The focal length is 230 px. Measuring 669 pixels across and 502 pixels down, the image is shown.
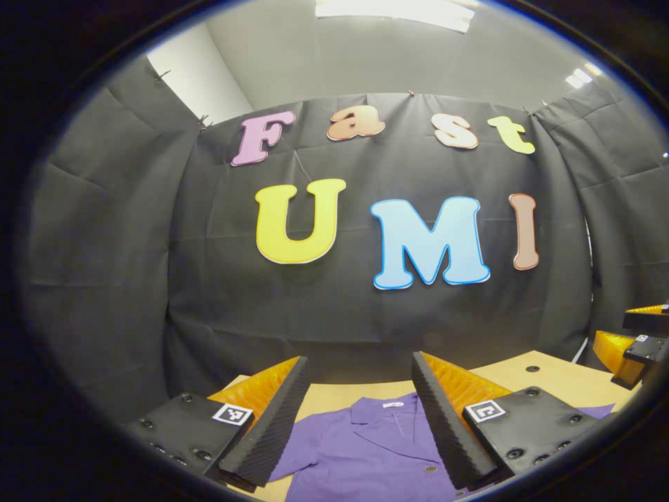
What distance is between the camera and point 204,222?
0.791 metres

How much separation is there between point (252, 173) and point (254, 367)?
0.836 metres

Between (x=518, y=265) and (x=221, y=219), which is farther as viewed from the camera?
(x=221, y=219)

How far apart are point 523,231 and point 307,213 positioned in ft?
2.649

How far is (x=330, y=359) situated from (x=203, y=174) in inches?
39.63

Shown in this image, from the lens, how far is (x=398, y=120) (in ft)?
2.400

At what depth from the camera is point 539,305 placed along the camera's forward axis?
57.6 cm

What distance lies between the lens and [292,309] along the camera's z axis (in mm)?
689

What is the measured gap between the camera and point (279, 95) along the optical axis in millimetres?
1516

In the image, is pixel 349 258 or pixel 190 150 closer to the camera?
pixel 349 258

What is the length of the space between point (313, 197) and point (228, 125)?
737 mm

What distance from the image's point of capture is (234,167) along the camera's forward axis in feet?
2.674

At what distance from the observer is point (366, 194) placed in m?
0.709

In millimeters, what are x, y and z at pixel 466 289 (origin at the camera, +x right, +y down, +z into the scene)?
(427, 143, 623)

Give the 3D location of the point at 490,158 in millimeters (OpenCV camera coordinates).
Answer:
(611, -433, 659)

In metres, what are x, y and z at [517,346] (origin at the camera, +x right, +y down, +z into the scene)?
(0.704, 0.427, 0.574)

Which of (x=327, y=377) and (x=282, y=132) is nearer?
(x=327, y=377)

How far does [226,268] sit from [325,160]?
1.881 feet

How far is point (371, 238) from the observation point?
68.7 centimetres

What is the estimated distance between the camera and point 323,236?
2.360ft

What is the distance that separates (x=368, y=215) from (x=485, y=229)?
413 millimetres
